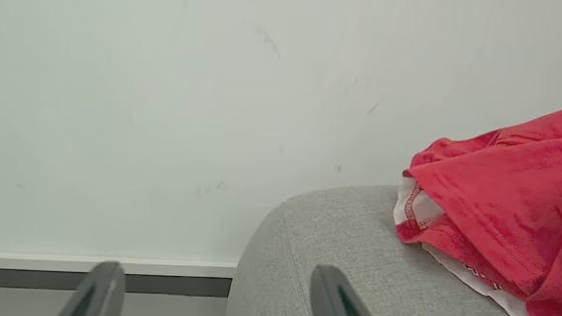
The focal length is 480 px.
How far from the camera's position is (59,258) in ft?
2.450

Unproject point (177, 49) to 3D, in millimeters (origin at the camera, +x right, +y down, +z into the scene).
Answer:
(-140, -143, 652)

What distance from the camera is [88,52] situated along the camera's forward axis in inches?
25.12

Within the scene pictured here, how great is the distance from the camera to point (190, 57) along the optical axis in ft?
2.160

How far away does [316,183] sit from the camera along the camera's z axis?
0.753 metres

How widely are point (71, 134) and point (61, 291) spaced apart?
28.9cm

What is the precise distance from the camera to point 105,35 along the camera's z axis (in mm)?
633

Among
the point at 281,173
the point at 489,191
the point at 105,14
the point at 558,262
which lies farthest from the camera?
the point at 281,173

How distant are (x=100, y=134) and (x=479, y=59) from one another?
54.0 cm

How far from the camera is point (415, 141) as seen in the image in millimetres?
749

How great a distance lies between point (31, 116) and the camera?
0.658m

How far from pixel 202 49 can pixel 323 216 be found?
0.331 metres

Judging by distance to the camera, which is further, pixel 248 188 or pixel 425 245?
pixel 248 188

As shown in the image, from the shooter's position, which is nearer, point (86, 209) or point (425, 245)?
point (425, 245)

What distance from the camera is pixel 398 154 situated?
755 millimetres

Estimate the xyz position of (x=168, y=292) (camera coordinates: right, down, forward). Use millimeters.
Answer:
(-201, 233, 797)

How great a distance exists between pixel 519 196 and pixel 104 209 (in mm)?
595

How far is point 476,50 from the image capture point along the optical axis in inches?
27.79

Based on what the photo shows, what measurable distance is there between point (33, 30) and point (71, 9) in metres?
0.059

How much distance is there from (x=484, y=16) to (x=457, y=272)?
461mm

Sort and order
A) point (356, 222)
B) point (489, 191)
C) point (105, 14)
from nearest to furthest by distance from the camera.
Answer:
point (489, 191), point (356, 222), point (105, 14)

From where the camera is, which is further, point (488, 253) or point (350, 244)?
point (350, 244)

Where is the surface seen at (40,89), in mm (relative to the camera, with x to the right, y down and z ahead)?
(-334, -97, 646)
